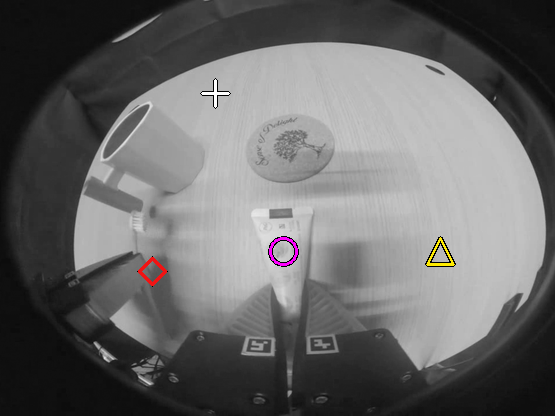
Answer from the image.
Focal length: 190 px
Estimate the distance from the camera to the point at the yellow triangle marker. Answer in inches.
The camera is 4.9 in from the point at the yellow triangle marker.
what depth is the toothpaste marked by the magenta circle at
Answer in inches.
Looks like 5.2 in.
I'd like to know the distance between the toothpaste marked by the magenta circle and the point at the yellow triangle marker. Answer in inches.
roughly 6.0 in
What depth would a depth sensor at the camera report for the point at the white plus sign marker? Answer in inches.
It's 10.5 in away.
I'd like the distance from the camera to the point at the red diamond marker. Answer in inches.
Its depth is about 7.6 in.
